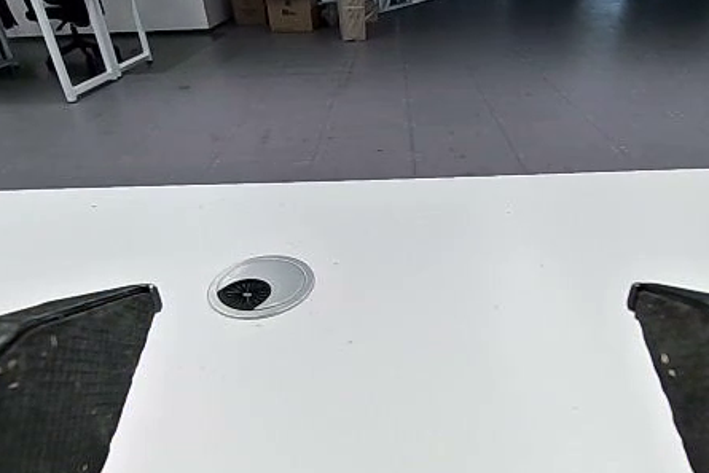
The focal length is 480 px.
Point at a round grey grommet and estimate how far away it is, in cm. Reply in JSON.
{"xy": [260, 287], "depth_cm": 28.1}
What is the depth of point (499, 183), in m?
0.38
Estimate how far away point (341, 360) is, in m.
0.23
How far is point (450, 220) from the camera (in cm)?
33.4
